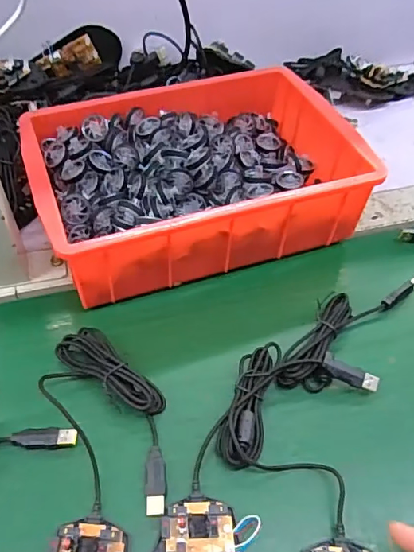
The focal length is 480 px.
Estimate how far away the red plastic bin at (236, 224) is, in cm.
47.4
